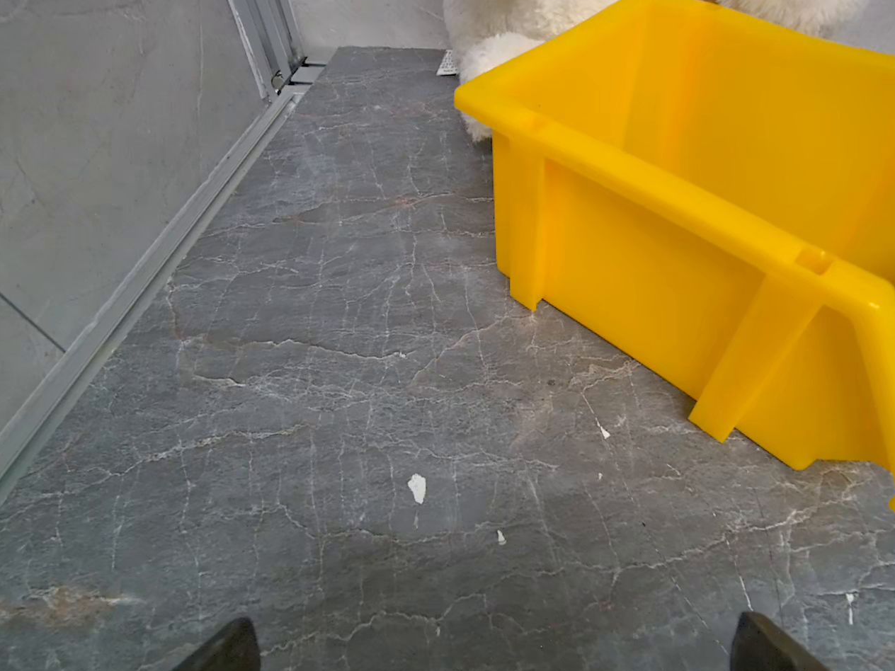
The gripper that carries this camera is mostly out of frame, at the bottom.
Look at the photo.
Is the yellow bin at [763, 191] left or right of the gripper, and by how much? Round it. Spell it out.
Right twelve centimetres

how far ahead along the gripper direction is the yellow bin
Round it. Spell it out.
Seventeen centimetres

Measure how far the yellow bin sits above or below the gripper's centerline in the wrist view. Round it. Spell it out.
Up seven centimetres

